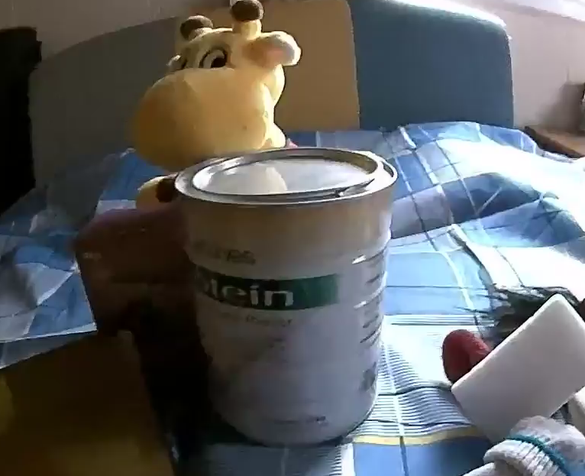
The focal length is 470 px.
(1) Is the separation between the surface at x=484, y=236 and the camera under 100 cm?
A. No B. Yes
Solution: B
(2) Tell me how far it is between the surface at x=542, y=147 and the surface at x=412, y=383.
A. 71.7 cm B. 108.6 cm
Solution: B
(3) What is the true 3D distance from the surface at x=48, y=344 to the surface at x=573, y=432?
A. 44.9 cm B. 318.9 cm C. 86.4 cm D. 165.9 cm
Solution: A
(4) Which object, the surface at x=363, y=220 or the surface at x=378, y=392, has more distance to the camera?
A. the surface at x=363, y=220 B. the surface at x=378, y=392
Solution: B
(5) What's the depth of the surface at x=48, y=344 in this frame?
A. 26.2 cm B. 41.3 cm
Solution: B
